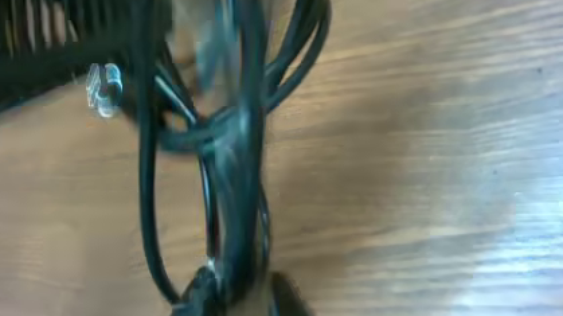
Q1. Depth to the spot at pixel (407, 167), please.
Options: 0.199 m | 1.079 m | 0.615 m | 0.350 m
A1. 0.350 m

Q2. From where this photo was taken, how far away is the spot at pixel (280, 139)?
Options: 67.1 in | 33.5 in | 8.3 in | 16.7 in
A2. 16.7 in

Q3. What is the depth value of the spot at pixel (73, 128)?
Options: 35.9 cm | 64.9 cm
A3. 64.9 cm

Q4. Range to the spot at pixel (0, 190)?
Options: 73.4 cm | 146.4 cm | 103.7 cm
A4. 73.4 cm

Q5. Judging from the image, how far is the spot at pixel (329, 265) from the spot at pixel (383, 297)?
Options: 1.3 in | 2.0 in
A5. 2.0 in

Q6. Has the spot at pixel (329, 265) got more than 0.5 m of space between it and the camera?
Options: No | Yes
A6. No

